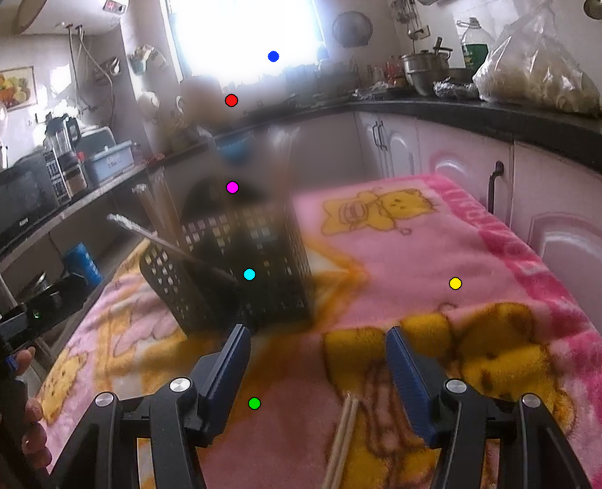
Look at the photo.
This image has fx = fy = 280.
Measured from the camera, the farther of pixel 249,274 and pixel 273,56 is pixel 273,56.
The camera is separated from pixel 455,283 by 26.6 centimeters.
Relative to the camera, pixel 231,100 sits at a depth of 181.4 centimeters.
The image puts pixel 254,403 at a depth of 21.1 centimeters.
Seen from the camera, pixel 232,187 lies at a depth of 29.4 centimeters.
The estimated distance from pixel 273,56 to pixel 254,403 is 217.0 centimeters.
